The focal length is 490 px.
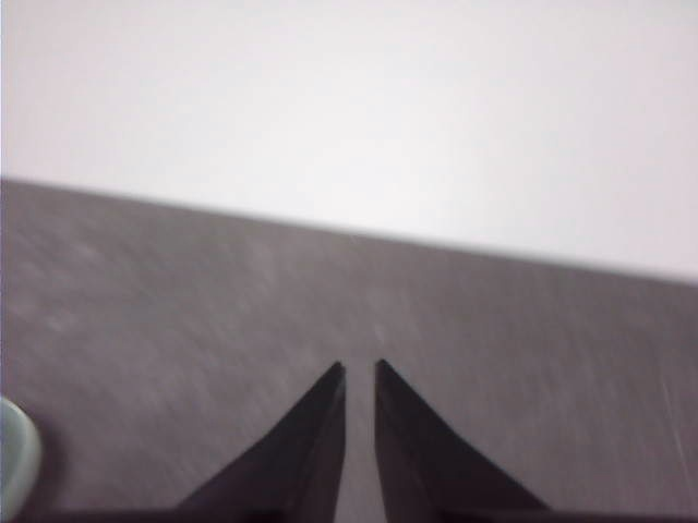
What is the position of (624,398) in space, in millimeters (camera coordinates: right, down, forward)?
(249, 130, 463)

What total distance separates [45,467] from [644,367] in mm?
537

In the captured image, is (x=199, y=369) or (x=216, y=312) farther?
(x=216, y=312)

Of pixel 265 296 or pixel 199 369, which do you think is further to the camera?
pixel 265 296

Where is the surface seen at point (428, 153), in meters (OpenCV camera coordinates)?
(0.098, -0.149, 0.684)

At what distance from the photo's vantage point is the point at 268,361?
0.47 m

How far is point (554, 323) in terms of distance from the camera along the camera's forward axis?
572 millimetres

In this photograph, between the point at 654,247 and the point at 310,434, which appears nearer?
the point at 310,434

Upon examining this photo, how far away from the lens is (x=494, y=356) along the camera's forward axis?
1.649 ft

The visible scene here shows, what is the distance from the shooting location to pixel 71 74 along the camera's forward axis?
750mm

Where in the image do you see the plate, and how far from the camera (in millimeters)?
[16,457], 325 millimeters

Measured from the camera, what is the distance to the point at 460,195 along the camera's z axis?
2.301 feet

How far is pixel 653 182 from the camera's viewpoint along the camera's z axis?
2.086ft

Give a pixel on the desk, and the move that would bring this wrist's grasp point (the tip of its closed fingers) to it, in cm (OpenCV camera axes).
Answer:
(164, 294), offset (-21.8, 0.9, 43.0)

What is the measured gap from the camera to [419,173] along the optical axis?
70.0 centimetres

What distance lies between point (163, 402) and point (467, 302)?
0.36 meters

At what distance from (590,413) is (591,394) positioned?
0.094ft

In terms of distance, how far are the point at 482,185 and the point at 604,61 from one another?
0.20 m

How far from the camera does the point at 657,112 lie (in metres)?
0.60
